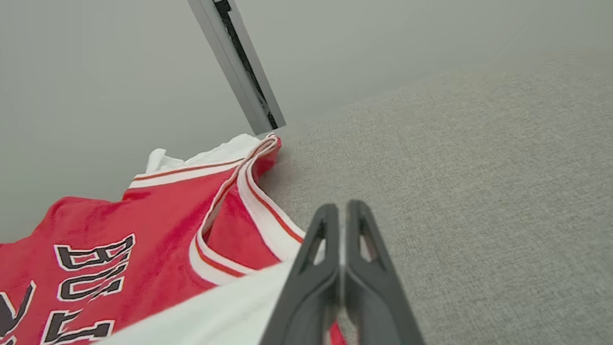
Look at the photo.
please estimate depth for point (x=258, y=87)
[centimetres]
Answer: 72.7 centimetres
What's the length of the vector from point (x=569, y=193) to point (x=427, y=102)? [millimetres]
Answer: 180 millimetres
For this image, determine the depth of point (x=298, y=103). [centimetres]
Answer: 73.0 centimetres
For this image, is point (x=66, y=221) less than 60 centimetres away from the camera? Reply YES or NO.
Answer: YES
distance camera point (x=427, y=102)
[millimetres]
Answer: 366 millimetres
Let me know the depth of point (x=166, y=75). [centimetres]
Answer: 68.2 centimetres
